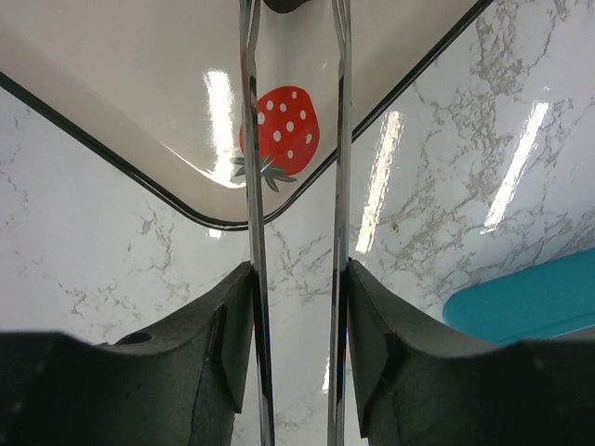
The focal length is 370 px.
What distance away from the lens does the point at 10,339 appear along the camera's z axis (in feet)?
0.115

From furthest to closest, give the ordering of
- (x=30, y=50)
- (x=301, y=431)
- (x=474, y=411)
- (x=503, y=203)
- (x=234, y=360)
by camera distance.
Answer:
(x=301, y=431) → (x=503, y=203) → (x=30, y=50) → (x=234, y=360) → (x=474, y=411)

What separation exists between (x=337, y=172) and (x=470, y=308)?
0.142 meters

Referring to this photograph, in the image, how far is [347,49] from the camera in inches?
7.62

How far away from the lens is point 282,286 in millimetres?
270

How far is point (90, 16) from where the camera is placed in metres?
0.182

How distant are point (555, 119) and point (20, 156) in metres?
0.325

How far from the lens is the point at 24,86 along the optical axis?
187mm

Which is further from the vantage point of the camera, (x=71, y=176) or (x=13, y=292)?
(x=13, y=292)

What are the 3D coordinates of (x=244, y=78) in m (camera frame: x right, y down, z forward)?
(-0.032, -0.080, 0.199)

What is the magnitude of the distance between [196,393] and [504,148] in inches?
9.14

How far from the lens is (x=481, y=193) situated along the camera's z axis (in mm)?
242

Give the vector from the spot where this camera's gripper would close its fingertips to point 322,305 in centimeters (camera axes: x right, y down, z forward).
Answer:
(1.6, 4.3, 13.1)

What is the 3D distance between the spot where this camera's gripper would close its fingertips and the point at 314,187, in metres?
0.096

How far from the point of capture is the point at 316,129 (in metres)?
0.211

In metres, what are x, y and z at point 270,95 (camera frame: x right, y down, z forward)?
(-0.018, -0.072, 0.203)

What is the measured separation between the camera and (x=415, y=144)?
0.735 ft

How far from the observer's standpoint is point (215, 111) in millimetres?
206

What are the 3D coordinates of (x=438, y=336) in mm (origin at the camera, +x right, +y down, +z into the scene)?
(28, 23, 75)

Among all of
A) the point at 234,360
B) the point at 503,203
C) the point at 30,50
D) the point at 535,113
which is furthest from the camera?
the point at 503,203

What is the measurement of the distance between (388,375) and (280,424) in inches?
12.78

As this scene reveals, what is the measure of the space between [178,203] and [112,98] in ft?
0.224

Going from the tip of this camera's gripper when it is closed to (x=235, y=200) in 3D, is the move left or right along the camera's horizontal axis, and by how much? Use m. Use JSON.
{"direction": "left", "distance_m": 0.040}

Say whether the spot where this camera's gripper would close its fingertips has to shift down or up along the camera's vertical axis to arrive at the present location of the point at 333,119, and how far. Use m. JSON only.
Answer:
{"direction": "up", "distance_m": 0.079}

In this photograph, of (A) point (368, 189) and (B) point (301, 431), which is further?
(B) point (301, 431)

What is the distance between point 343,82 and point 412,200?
0.295ft
